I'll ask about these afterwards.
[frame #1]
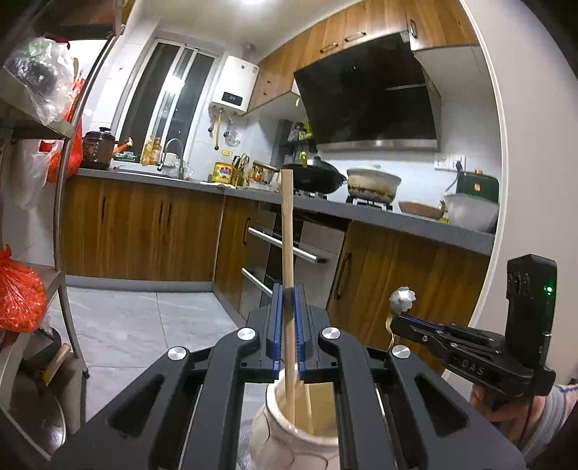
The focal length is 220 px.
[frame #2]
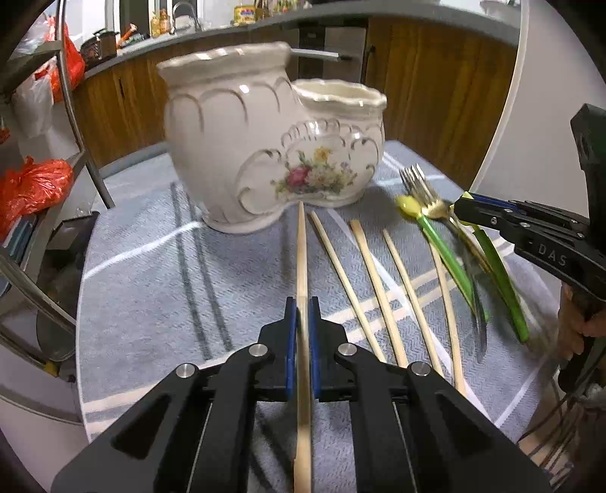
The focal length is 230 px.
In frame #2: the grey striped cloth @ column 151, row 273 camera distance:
0.150 m
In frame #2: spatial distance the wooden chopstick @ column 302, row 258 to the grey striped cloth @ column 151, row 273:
0.115 m
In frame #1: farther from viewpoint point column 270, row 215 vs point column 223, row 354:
point column 270, row 215
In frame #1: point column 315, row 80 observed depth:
1.144 m
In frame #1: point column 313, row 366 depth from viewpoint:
0.068 m
